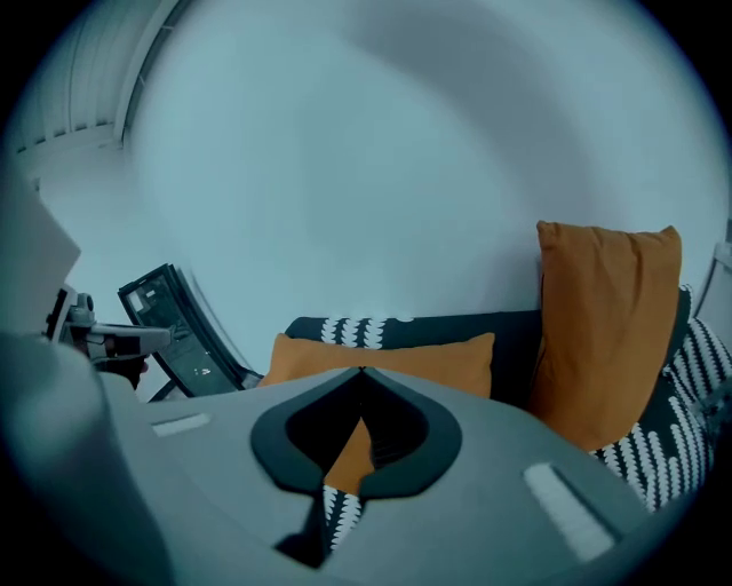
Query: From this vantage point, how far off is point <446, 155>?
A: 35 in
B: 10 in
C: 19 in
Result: B
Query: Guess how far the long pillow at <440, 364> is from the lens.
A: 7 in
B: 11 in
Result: B
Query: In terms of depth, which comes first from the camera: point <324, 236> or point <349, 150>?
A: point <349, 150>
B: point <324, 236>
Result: A
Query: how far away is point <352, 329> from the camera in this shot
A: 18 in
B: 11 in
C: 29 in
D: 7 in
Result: A
